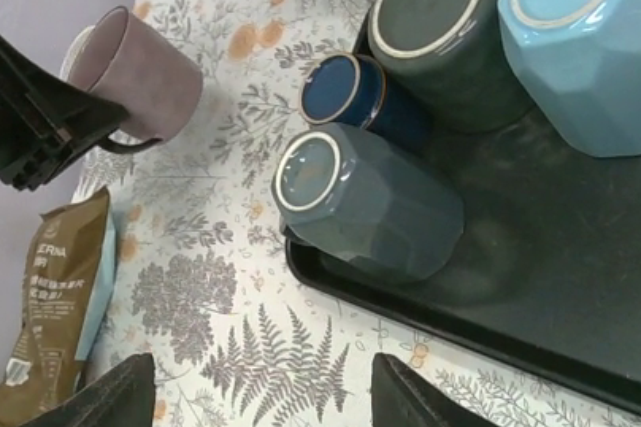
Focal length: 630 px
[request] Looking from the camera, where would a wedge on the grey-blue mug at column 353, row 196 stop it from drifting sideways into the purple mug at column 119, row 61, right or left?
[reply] left
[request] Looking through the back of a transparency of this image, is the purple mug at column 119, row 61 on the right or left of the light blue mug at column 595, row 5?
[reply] right
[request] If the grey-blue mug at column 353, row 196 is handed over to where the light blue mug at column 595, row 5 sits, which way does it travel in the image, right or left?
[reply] right
